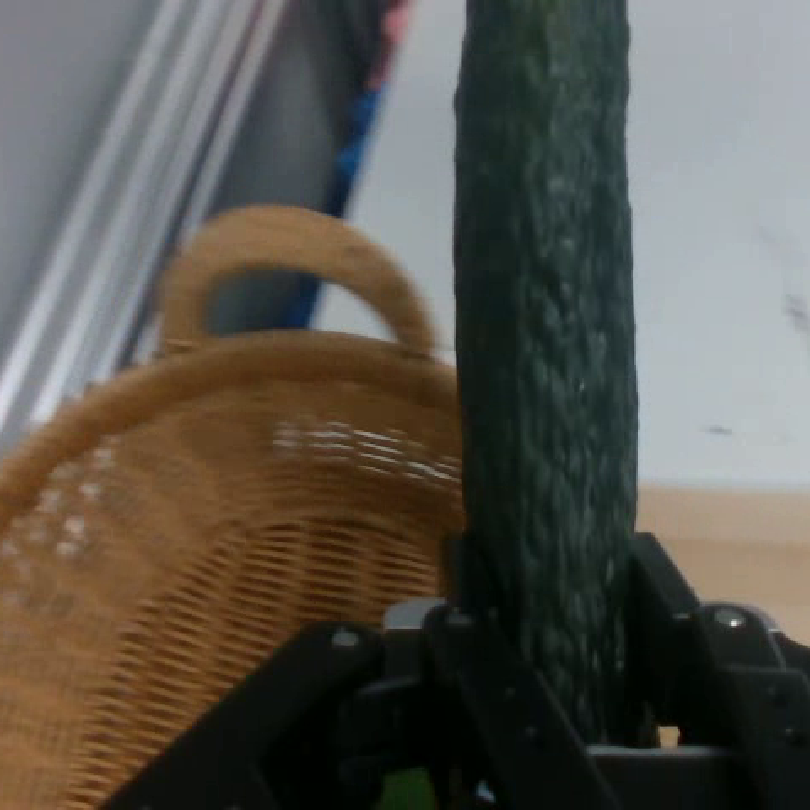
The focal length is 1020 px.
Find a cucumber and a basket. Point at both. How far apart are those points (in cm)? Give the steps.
Cucumber: at (545, 338), depth ≈ 14.5 cm
Basket: at (162, 557), depth ≈ 38.0 cm
Difference across the image ≈ 12.4 cm
Depth difference = 38.0 - 14.5 = 23.5 cm
Total distance = √(difference across the image² + depth difference²) = √(12.4² + 23.5²) = 26.6 cm
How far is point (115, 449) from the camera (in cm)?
37.0
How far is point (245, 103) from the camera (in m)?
0.579
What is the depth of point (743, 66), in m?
0.471
